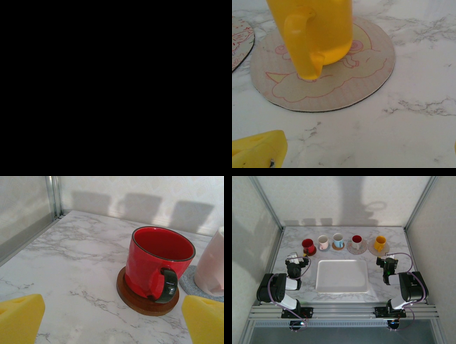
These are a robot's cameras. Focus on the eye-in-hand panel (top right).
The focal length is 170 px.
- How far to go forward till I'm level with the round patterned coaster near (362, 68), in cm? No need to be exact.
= 12
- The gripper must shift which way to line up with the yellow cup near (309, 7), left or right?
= left
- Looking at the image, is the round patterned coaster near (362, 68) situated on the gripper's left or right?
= left
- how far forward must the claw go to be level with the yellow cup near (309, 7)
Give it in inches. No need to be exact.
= 3
